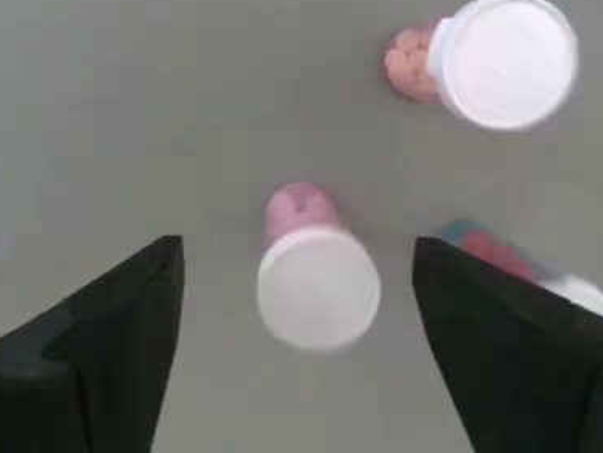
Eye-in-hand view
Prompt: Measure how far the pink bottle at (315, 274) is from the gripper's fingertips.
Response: 0.6 centimeters.

